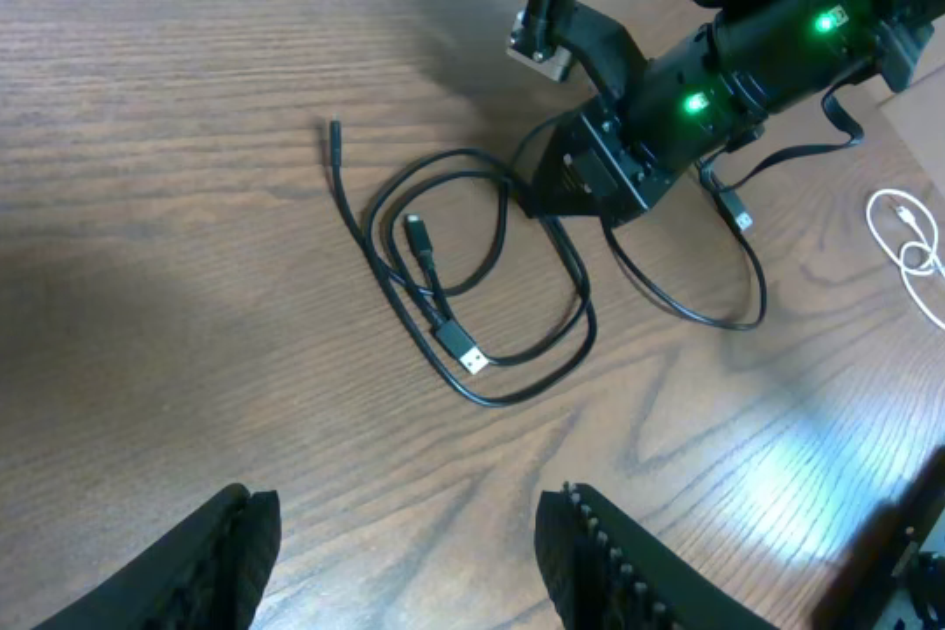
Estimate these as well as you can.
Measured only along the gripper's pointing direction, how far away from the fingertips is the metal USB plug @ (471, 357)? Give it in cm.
21.4 centimetres.
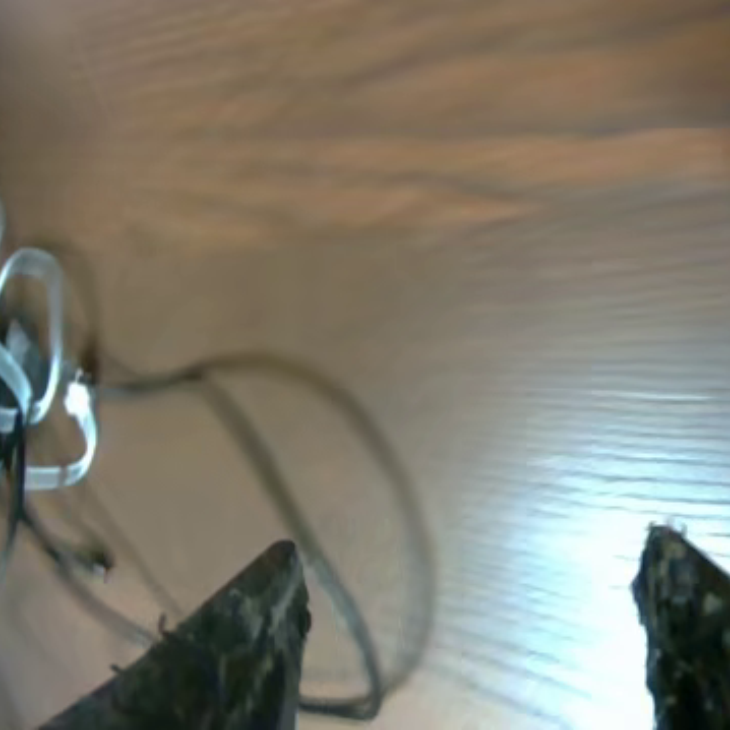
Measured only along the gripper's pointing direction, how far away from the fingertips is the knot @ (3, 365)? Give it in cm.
26.7 centimetres.
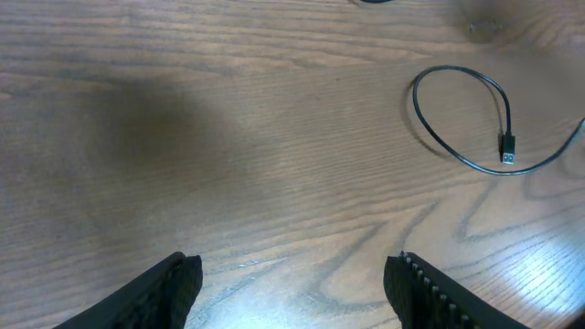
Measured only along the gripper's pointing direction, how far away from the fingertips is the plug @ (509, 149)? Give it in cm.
29.3 centimetres.
